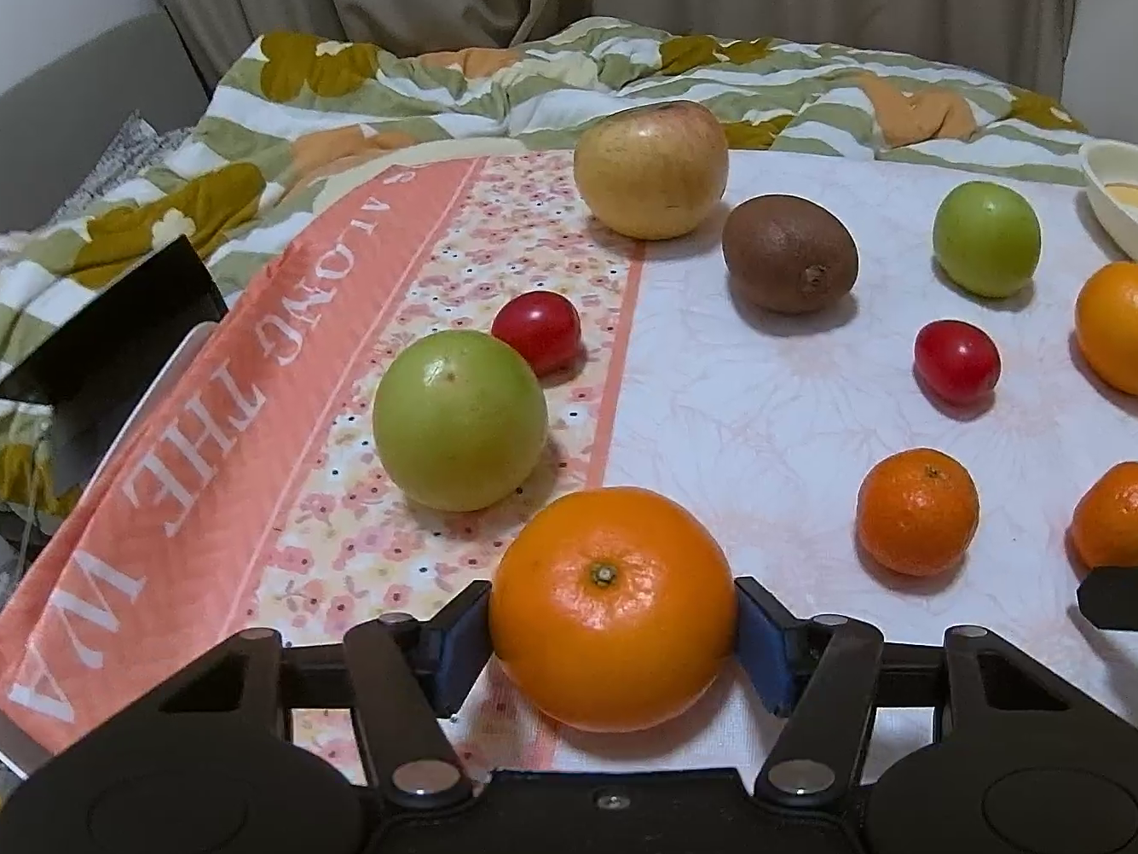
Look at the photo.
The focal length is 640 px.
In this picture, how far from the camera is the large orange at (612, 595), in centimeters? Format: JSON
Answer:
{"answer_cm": 12.5}
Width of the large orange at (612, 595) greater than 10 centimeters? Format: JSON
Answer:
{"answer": false}
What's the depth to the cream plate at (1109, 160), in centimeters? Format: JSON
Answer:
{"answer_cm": 30.2}
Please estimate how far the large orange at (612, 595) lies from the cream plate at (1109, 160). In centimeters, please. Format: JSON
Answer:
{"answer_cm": 44.3}
